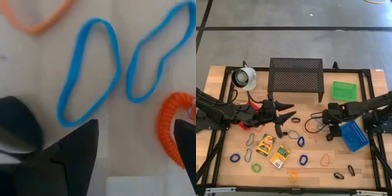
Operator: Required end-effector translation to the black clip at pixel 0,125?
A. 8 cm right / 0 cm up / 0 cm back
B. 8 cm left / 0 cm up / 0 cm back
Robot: B. 8 cm left / 0 cm up / 0 cm back
